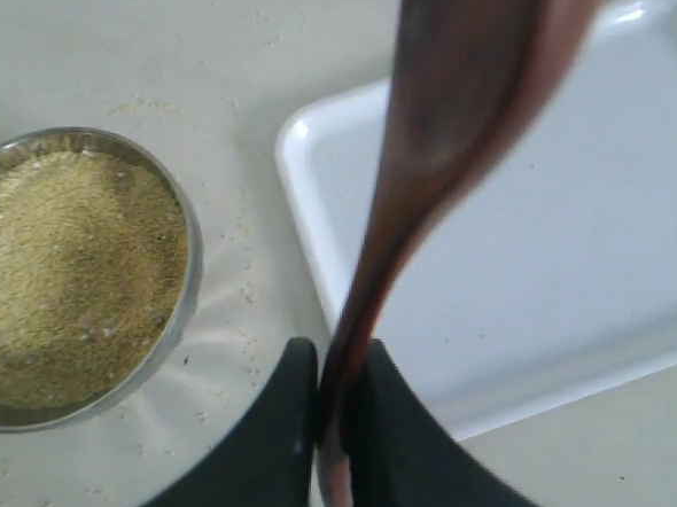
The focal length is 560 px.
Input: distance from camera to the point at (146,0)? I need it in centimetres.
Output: 37.6 centimetres
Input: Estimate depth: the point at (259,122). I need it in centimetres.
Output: 34.0 centimetres
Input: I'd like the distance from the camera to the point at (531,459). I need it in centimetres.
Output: 27.2 centimetres
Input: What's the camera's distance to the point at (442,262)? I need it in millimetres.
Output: 301 millimetres
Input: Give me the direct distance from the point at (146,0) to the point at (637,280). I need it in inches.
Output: 13.6 inches
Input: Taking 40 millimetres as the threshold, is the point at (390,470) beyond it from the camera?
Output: yes
